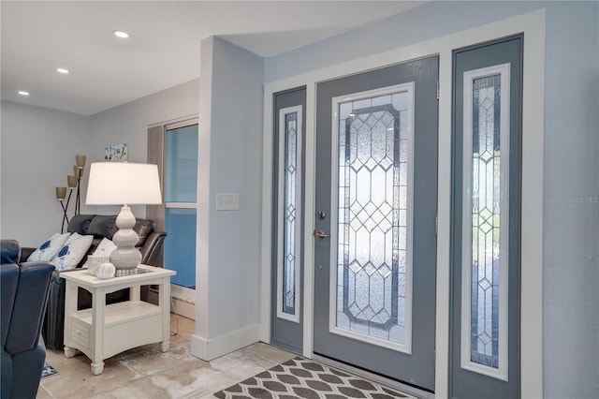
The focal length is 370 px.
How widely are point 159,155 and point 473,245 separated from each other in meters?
3.29

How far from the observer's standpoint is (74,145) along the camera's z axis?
502 centimetres

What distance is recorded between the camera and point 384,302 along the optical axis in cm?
237

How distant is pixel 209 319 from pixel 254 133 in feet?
4.73

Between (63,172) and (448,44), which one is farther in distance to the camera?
(63,172)

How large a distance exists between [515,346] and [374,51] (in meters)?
1.88

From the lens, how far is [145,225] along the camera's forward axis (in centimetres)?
338

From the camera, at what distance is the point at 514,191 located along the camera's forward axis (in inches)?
74.8

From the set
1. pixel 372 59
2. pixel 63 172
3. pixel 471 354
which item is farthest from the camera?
pixel 63 172

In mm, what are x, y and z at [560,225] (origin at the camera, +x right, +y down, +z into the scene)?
(1245, 123, 1781)

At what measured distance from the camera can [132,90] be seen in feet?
13.2

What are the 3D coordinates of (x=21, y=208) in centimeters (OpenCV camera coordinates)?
(-339, 11, 454)

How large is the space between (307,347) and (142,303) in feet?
4.34

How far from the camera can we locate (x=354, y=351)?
2471 mm

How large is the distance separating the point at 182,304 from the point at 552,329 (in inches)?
122

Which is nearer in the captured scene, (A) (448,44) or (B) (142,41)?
(A) (448,44)

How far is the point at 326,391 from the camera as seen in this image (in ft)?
7.17

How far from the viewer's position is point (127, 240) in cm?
270

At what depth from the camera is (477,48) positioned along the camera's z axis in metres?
2.03

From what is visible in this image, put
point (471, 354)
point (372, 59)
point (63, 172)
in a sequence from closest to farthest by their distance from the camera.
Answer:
point (471, 354) < point (372, 59) < point (63, 172)

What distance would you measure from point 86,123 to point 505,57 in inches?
202

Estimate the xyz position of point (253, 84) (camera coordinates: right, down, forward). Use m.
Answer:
(-0.37, -0.91, 2.96)
